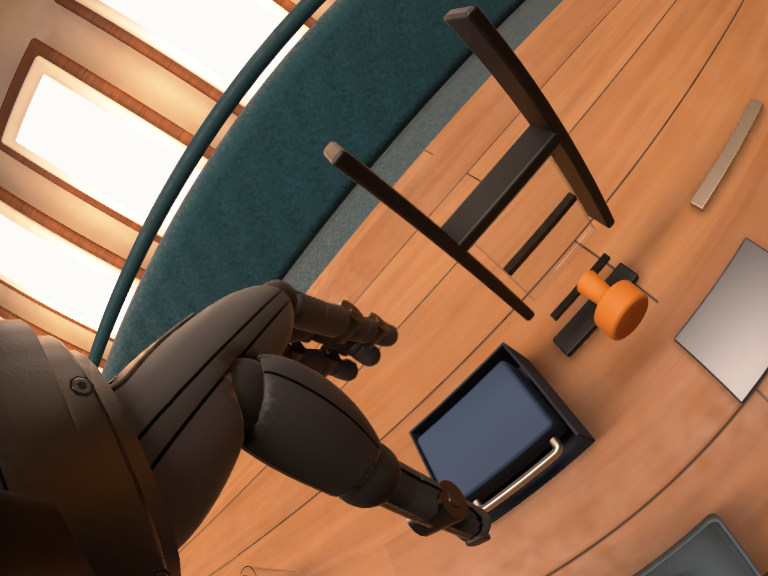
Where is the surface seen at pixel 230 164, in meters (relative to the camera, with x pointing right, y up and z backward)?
(-0.619, 0.498, -1.389)

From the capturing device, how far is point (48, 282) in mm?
1770

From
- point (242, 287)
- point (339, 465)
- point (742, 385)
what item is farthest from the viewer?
point (242, 287)

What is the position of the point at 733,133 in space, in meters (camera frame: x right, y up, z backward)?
(0.423, 0.187, -0.292)

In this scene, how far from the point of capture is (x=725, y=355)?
0.800 ft

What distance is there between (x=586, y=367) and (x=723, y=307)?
0.161 metres

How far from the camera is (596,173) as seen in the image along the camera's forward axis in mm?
444

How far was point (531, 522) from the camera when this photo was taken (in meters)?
0.317

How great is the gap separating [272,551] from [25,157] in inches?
93.50

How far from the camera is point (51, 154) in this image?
1431 mm

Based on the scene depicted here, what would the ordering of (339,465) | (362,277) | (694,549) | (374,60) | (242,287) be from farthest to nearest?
(242,287)
(374,60)
(362,277)
(694,549)
(339,465)

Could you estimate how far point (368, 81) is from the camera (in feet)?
4.549

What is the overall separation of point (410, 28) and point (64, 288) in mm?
2479

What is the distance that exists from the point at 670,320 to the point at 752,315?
90mm

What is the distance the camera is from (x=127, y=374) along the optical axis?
6.1 centimetres

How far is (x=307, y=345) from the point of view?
30.84 inches

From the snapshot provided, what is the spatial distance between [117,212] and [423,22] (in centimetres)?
191.0

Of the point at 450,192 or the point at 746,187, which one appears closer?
the point at 746,187

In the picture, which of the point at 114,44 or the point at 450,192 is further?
the point at 114,44

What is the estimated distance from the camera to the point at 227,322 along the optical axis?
85 millimetres

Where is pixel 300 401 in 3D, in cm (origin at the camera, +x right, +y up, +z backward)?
(-1.8, -2.4, -7.6)

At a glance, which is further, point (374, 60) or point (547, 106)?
point (374, 60)

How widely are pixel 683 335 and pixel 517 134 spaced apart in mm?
445
